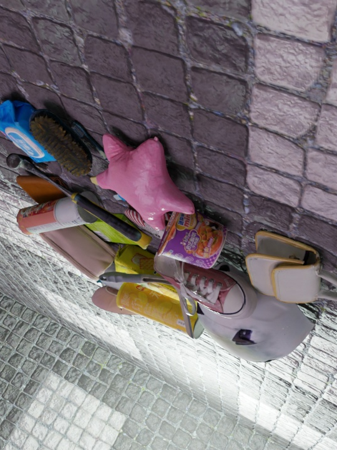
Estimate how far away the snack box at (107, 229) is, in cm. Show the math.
Edge pixels: (86, 224), (137, 243)
Real size across the line of sight ≈ 12.7 cm
Size in the image = sqrt((137 - 86)^2 + (243 - 224)^2) = 54 px
Focal length ≈ 570 px
Depth = focal length * real size / size in the image = 570 * 12.7 / 54 = 134.1 cm
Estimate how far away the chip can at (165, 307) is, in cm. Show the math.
Edge pixels: (117, 294), (203, 329)
Real size across the line of sight ≈ 22.1 cm
Size in the image = sqrt((203 - 117)^2 + (329 - 294)^2) = 93 px
Depth = focal length * real size / size in the image = 570 * 22.1 / 93 = 135.5 cm
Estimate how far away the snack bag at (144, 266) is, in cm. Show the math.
Edge pixels: (114, 263), (178, 297)
Real size across the line of sight ≈ 17.9 cm
Size in the image = sqrt((178 - 114)^2 + (297 - 263)^2) = 72 px
Depth = focal length * real size / size in the image = 570 * 17.9 / 72 = 141.7 cm
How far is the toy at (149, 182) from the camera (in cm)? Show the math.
Edge pixels: (109, 133), (160, 230)
Real size across the line of sight ≈ 18.1 cm
Size in the image = sqrt((160 - 109)^2 + (230 - 133)^2) = 110 px
Depth = focal length * real size / size in the image = 570 * 18.1 / 110 = 93.8 cm
